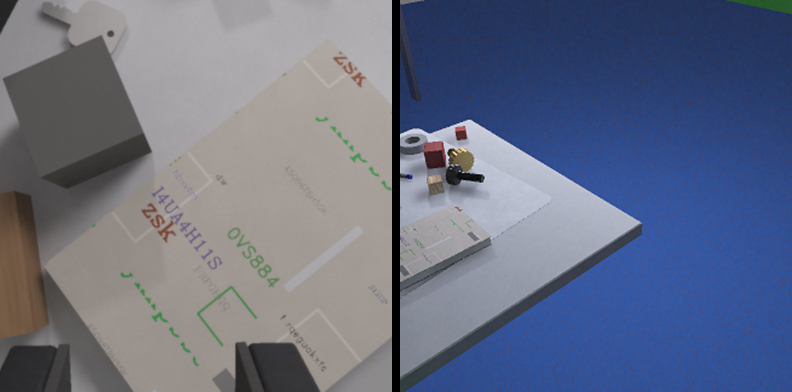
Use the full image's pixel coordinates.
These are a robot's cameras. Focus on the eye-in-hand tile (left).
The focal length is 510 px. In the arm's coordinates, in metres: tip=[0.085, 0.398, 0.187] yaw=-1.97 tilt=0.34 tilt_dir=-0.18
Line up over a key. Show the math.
Key: at (90, 23)
Going straight down, the gripper lands at: (175, 301)
Gap right in the picture ≈ -0.041 m
Gap up in the picture ≈ 0.144 m
Picture right, in the arm's axes = (cos(yaw), sin(yaw)) = (cos(-1.97), sin(-1.97)) = (-0.389, -0.921)
Picture up, in the arm's axes = (-sin(yaw), cos(yaw)) = (0.921, -0.389)
Move = gap right · picture right + gap up · picture up = -0.041 · (-0.389, -0.921) + 0.144 · (0.921, -0.389) = (0.149, -0.018) m
Goal = tip + move = (0.085, 0.398) + (0.149, -0.018) = (0.234, 0.380) m
Distance to move = √(0.149² + (-0.018)²) = 0.150 m
Lined up already (within 0.02 m)? 0.150 ≥ 0.02, so no
